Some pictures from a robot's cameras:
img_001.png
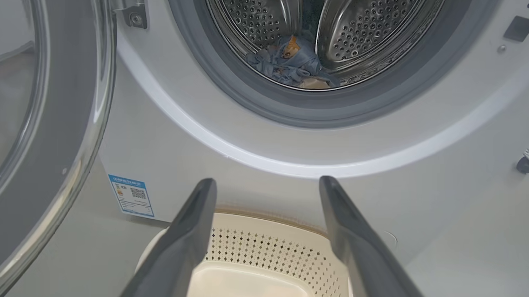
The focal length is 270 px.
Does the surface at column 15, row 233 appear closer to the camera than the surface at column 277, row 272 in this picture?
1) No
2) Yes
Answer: 2
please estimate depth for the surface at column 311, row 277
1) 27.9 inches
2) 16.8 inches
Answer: 2
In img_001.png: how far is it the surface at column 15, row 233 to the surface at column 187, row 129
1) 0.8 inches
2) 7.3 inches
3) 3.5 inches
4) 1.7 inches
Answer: 2
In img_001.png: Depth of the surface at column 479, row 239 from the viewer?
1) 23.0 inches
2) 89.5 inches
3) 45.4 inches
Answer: 1
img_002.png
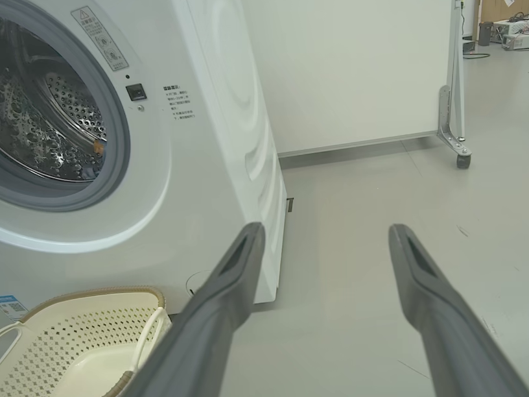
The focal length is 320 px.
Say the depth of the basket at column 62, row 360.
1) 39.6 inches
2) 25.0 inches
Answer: 2
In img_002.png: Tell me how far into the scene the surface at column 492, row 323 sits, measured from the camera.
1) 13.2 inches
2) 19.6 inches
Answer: 2
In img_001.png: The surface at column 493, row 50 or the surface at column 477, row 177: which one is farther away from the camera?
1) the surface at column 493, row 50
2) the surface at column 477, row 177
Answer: 2
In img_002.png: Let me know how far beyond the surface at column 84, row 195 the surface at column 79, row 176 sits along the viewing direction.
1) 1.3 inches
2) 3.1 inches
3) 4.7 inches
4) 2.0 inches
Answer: 3
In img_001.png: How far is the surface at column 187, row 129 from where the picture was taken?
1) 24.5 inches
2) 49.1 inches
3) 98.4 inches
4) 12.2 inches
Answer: 4
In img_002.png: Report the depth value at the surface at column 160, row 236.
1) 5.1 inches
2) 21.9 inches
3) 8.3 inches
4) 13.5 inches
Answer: 2
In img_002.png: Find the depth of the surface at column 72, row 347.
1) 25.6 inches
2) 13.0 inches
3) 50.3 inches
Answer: 1
